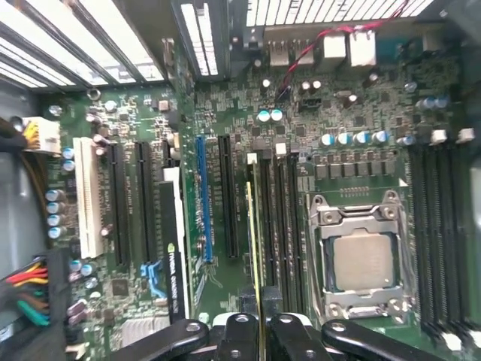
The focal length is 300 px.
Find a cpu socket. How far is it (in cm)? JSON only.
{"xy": [361, 259], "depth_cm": 22.0}
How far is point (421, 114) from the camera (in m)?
0.227
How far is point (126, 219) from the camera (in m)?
0.222
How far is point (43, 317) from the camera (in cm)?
19.7
